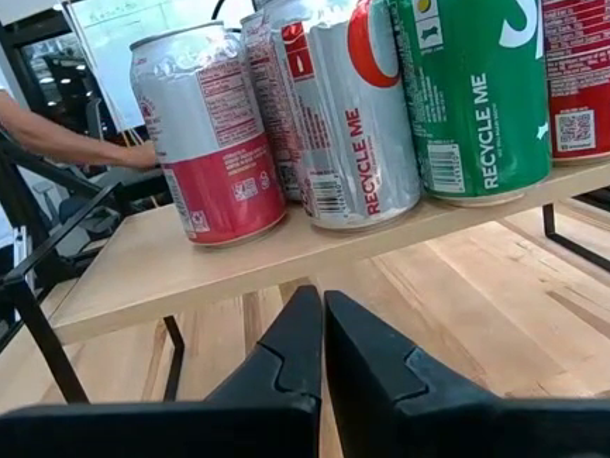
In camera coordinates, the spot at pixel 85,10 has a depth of 2958 mm.
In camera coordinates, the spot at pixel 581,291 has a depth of 390 mm.
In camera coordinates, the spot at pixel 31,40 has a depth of 3173 mm.
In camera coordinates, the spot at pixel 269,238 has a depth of 269 mm.
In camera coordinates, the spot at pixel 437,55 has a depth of 206 mm.
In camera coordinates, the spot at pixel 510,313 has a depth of 386 mm.
